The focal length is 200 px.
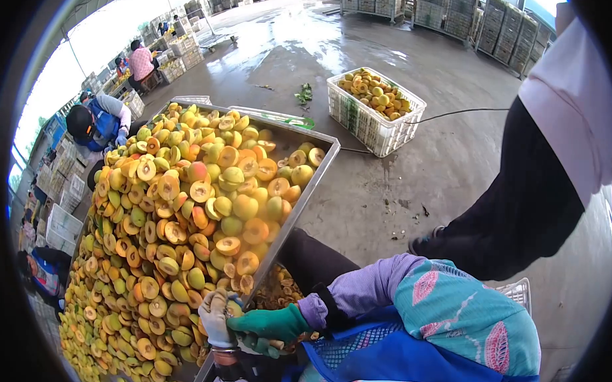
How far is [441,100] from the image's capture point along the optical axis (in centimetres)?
134.1

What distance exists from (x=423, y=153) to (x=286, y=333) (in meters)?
1.183

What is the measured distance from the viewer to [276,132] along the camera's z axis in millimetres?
679

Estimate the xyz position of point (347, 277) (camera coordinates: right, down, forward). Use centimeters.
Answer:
(7.1, 15.1, 32.5)

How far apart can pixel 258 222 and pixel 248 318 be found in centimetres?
24.3

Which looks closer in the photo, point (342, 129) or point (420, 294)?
point (420, 294)

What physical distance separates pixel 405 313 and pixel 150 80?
3.700 metres

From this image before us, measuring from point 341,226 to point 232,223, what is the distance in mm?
565

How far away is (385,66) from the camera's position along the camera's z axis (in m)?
1.644

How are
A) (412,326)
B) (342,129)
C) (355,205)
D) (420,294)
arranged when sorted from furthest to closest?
(342,129)
(355,205)
(420,294)
(412,326)

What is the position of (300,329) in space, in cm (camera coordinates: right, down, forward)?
(-1.2, 22.8, 28.0)

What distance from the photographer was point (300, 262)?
0.529 m

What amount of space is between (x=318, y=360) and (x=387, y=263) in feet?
0.640

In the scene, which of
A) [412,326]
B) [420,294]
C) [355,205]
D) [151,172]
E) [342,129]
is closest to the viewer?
[412,326]

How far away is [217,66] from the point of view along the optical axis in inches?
83.15

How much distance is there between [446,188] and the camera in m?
0.947

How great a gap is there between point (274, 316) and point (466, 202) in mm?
1172

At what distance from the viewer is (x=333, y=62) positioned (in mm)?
1642

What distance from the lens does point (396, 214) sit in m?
0.920

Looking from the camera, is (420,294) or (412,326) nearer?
(412,326)

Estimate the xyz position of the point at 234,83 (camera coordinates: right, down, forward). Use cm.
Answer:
(-74.0, -109.1, 178.5)

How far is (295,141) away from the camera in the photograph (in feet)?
2.143
